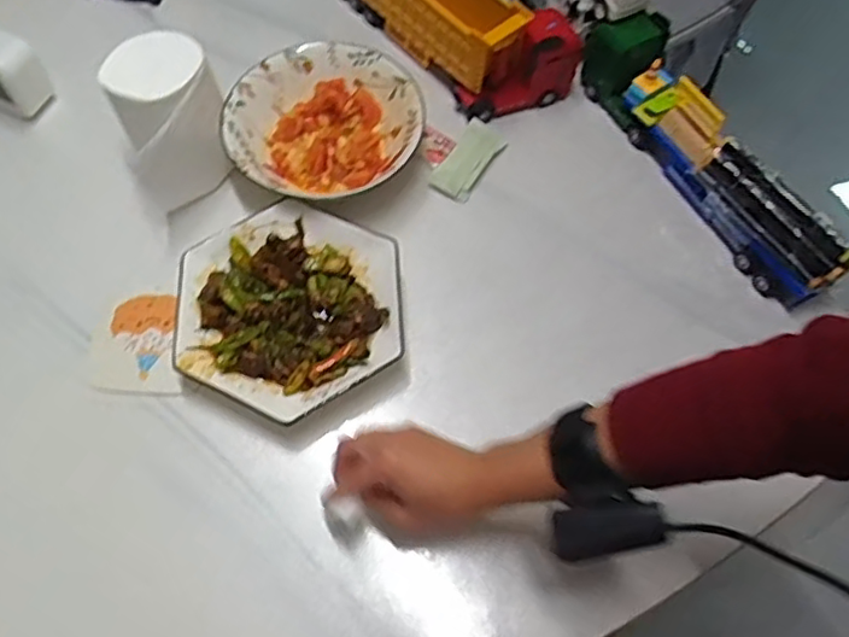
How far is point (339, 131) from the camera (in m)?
0.674
